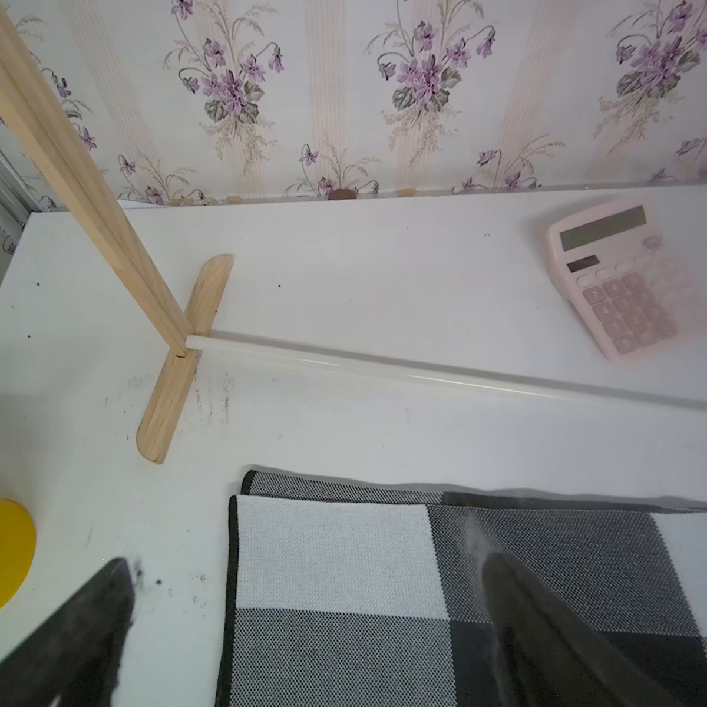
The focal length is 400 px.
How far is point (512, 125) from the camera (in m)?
0.458
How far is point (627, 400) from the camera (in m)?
0.350
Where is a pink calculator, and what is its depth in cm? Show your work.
Pixel: (627, 286)
Opposite edges: (584, 210), (661, 347)
Size in pixels = sqrt((661 - 584)^2 + (347 - 210)^2) = 157 px
Real size ≈ 14.6 cm
Depth = focal length * real size / size in pixels = 400 * 14.6 / 157 = 37.2 cm
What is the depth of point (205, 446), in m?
0.376
